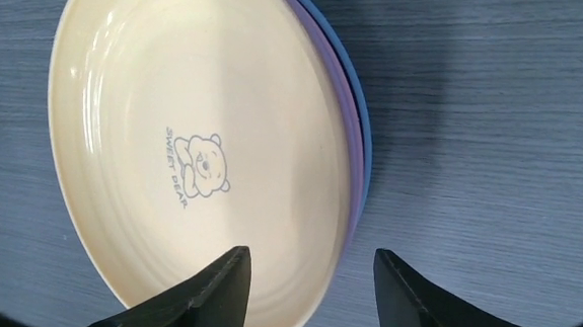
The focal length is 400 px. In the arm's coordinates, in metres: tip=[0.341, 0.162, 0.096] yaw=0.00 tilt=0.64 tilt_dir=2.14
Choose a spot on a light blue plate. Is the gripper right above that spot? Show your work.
Light blue plate: pixel (369, 158)
Spot straight below the gripper: (365, 194)
Error right in the picture ≈ 0.009 m
Error up in the picture ≈ 0.027 m
Picture right, in the arm's axes = (cos(yaw), sin(yaw)) = (cos(0.00), sin(0.00)) = (1.000, 0.000)
Picture up, in the arm's axes = (-sin(yaw), cos(yaw)) = (0.000, 1.000)
Move = error right * picture right + error up * picture up = 0.009 * (1.000, 0.000) + 0.027 * (0.000, 1.000) = (0.009, 0.027) m
Target = tip + move = (0.341, 0.162) + (0.009, 0.027) = (0.350, 0.189) m
Distance to move = sqrt(0.009^2 + 0.027^2) = 0.028 m
Lined up (within 0.02 m)? 0.028 >= 0.02, so no
